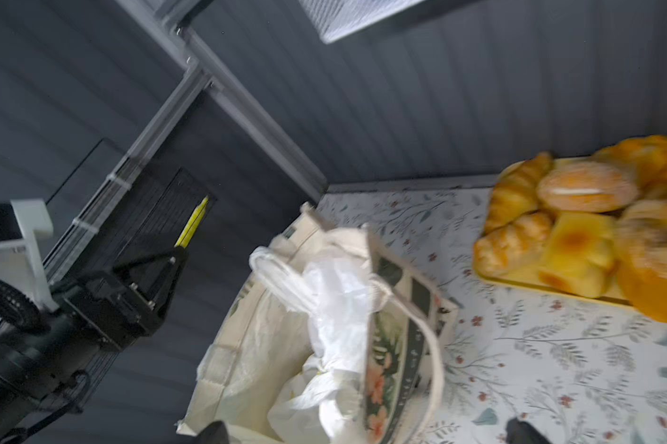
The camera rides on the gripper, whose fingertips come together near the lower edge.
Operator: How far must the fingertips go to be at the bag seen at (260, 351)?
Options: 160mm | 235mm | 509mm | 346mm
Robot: 346mm
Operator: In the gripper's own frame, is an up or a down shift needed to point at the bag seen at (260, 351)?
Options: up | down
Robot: down
